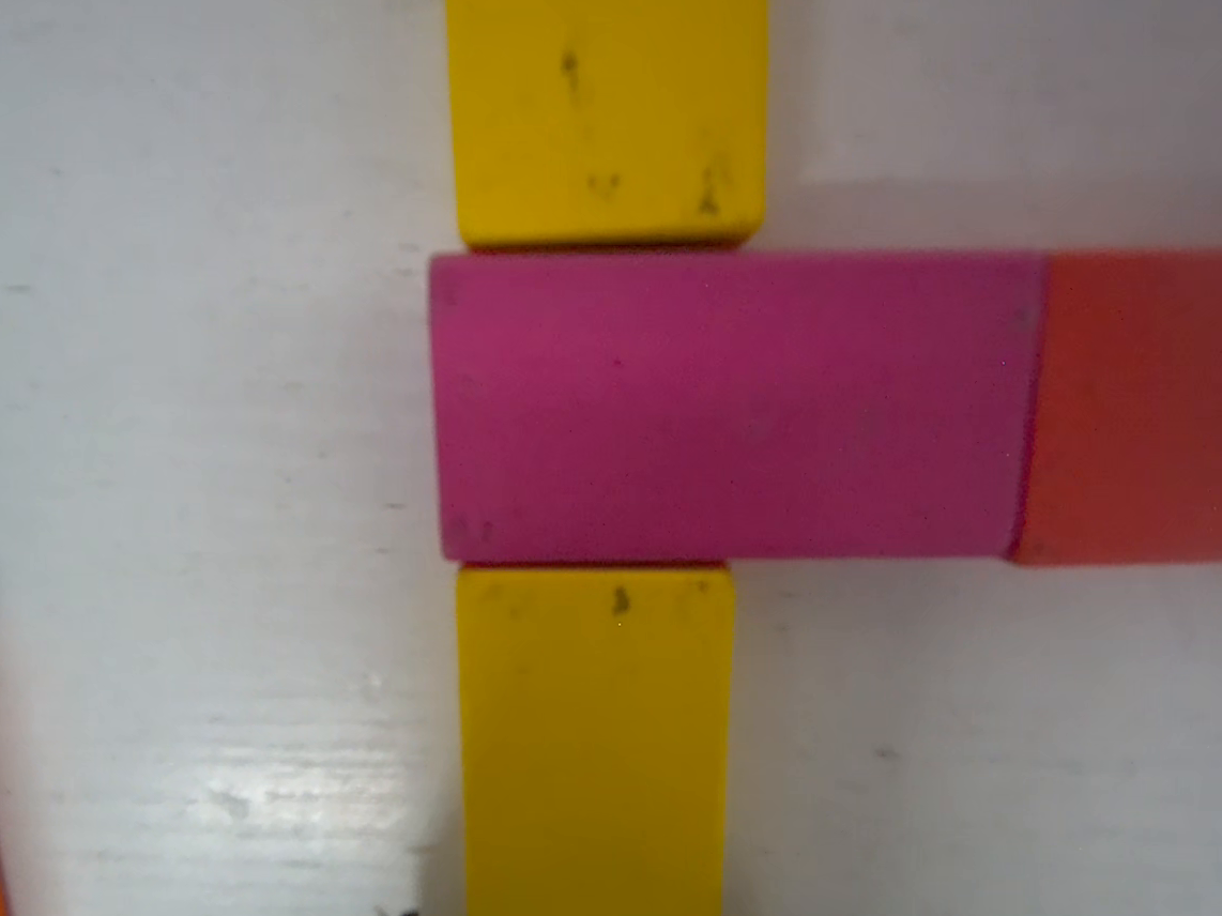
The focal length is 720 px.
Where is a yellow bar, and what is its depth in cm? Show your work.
Position in the image: (589, 654)
Edges: (468, 886), (720, 886)
Span in the image = 720 - 468 = 252 px
True span: about 3.0 cm
Distance from the camera = focal length * true span / span in the image = 720 * 3.0 / 252 = 8.6 cm
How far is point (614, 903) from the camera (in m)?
0.086
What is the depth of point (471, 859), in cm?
8.5
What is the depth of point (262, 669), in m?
0.094
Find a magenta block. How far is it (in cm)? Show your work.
Position in the image: (688, 405)
Edges: (434, 409), (1030, 403)
Span in the image = sqrt((1030 - 434)^2 + (409 - 403)^2) = 596 px
True span: about 6.1 cm
Distance from the camera = focal length * true span / span in the image = 720 * 6.1 / 596 = 7.4 cm
